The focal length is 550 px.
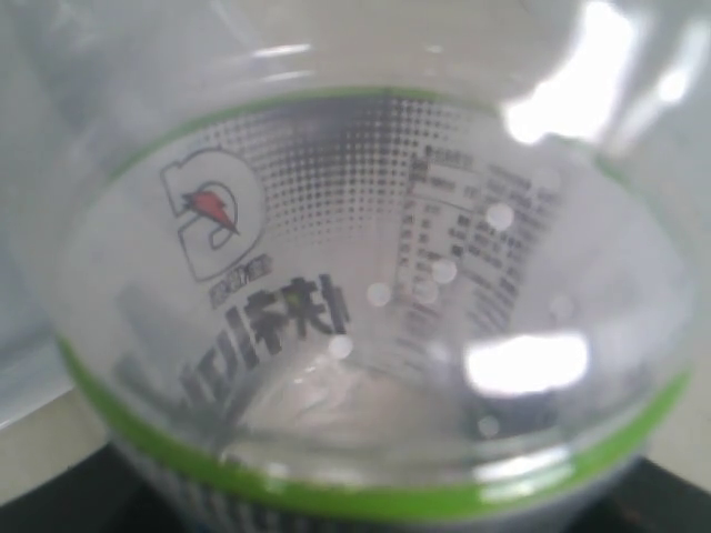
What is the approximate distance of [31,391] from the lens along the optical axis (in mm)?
164

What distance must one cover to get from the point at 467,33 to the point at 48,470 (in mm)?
311

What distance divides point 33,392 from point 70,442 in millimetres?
18

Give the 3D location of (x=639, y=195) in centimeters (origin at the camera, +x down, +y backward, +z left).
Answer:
(-3.0, -34.0, -17.6)

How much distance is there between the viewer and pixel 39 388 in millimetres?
165

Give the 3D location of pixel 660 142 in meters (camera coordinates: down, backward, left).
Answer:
(-0.066, -0.356, -0.198)

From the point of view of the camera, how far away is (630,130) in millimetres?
359

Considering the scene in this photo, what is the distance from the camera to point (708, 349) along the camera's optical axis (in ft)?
1.021

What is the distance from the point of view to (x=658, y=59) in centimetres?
34.9

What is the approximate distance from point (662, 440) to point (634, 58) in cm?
23.7

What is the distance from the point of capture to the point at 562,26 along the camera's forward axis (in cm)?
37.4

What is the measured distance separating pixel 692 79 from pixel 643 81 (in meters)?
0.029

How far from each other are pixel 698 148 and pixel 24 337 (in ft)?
1.224

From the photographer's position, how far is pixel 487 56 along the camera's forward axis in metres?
0.344

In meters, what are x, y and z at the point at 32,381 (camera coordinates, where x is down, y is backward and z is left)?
(0.041, -0.165, 0.096)

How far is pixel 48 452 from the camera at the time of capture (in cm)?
16.0

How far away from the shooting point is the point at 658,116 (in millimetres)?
358

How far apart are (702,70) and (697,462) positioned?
0.736 ft
